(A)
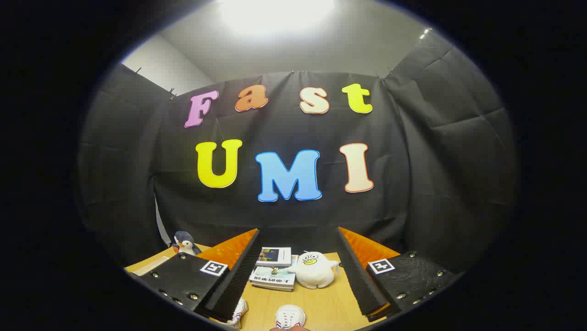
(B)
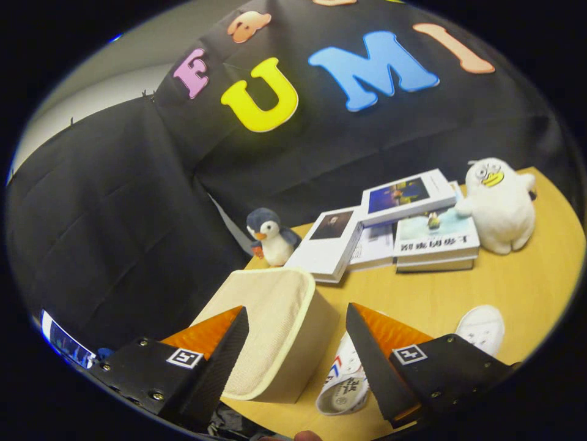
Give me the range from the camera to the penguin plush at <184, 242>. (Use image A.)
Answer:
approx. 0.446 metres
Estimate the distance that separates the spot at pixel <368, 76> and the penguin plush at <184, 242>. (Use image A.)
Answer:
approx. 1.632 metres
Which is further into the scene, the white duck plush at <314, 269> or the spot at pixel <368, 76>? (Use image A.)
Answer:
the spot at pixel <368, 76>
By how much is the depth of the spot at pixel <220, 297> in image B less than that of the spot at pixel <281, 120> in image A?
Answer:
0.462 metres
